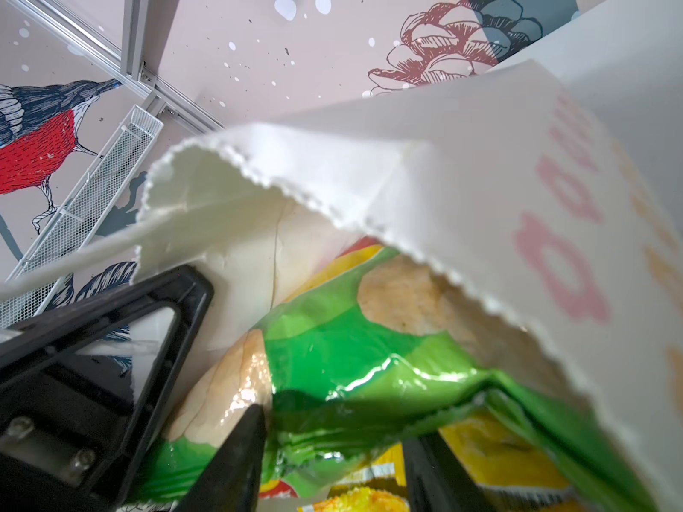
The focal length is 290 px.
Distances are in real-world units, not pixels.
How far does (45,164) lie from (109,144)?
124mm

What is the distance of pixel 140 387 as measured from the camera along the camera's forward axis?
0.345 feet

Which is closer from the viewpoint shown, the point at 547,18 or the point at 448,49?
the point at 547,18

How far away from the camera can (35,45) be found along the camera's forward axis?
505 millimetres

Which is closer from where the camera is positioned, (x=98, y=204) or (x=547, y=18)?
(x=547, y=18)

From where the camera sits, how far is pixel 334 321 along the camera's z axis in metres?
0.08

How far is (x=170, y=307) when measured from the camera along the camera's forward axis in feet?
0.34

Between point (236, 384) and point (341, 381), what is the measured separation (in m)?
0.04

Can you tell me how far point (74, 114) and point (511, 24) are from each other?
2.466 feet

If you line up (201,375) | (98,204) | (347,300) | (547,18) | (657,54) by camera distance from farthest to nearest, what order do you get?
(98,204) > (547,18) > (657,54) > (201,375) > (347,300)

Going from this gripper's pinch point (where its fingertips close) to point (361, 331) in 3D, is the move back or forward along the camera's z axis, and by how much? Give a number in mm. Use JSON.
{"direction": "back", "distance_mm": 20}

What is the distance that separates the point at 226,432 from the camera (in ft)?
0.29

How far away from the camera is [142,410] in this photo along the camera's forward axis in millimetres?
103

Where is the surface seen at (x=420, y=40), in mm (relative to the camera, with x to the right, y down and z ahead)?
(111, -285, 407)

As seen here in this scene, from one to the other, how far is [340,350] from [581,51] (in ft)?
1.31

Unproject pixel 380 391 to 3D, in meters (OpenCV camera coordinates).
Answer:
(0.009, 0.031, 0.071)

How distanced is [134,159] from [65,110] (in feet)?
0.54

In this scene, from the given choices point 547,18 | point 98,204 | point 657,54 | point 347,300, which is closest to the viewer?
point 347,300

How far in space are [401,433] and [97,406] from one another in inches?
4.09

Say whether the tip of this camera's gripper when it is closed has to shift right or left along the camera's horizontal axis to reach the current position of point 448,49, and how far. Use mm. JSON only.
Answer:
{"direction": "right", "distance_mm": 153}

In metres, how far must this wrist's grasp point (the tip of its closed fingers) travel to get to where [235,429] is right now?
0.04

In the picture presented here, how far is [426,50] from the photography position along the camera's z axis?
41.7 cm

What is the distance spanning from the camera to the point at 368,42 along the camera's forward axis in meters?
0.43

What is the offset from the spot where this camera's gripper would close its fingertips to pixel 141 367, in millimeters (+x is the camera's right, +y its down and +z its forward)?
(-72, -11, 9)

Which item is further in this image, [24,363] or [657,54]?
[657,54]

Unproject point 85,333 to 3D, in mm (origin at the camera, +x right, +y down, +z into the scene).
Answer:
(-85, 24, 93)

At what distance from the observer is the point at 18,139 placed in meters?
0.49
